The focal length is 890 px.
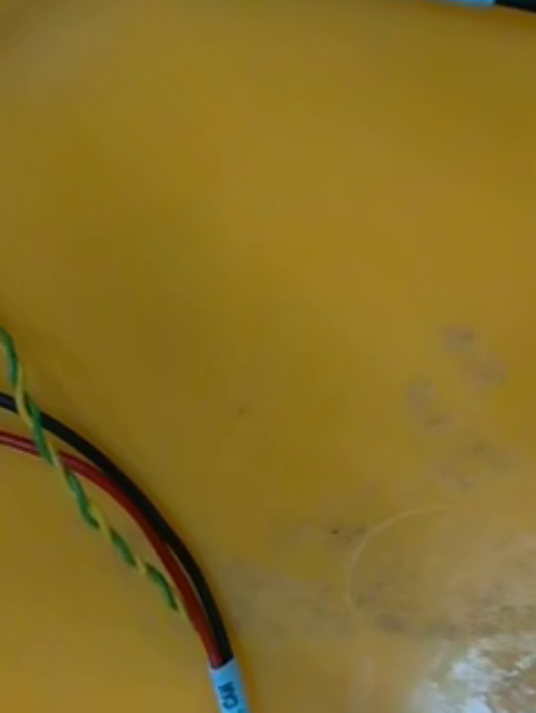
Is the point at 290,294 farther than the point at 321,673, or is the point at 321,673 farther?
the point at 321,673

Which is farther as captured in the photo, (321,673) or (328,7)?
(321,673)

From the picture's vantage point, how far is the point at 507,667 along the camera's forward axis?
13.3 cm

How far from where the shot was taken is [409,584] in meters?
0.131

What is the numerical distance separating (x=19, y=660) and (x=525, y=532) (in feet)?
0.293

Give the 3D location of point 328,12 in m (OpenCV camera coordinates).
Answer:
(0.007, -0.040, 0.102)

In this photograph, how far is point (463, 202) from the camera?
0.351ft

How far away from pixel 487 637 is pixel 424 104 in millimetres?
79

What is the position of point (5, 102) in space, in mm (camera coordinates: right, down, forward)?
(-34, -33, 116)

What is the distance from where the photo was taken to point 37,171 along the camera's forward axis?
0.391 ft

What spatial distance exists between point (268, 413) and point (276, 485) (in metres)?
0.012

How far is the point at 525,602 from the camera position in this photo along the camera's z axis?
0.419 feet

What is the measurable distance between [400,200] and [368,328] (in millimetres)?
18

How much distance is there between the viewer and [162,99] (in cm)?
11.1

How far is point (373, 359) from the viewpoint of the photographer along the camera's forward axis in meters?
0.118

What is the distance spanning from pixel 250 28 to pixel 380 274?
1.35 inches

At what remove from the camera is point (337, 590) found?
0.135 meters

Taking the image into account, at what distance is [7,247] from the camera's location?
125 mm

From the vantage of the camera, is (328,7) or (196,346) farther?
(196,346)

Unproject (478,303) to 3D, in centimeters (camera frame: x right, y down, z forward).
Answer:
(2.7, -0.7, 11.2)

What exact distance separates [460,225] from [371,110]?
1.8 centimetres
